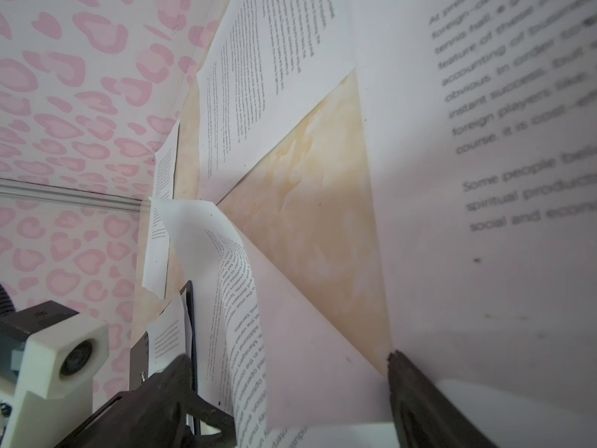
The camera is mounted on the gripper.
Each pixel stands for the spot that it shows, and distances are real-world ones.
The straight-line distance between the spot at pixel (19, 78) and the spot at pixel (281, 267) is 56.6 cm.
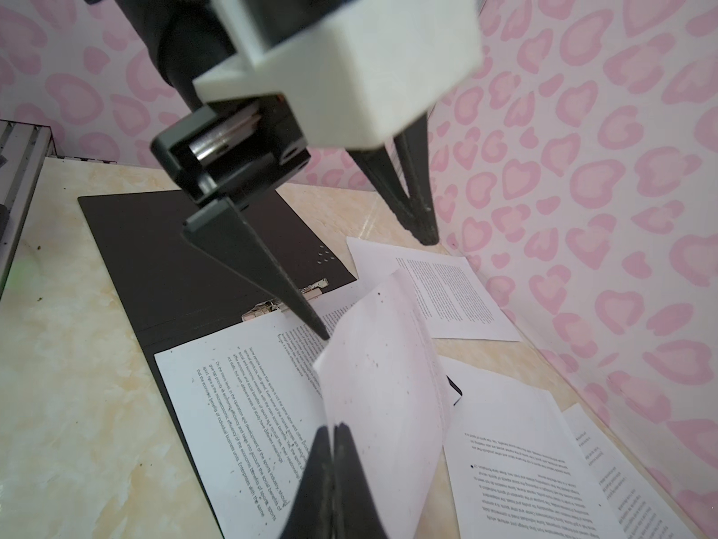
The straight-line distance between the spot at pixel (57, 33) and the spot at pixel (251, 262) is 57.2 cm.
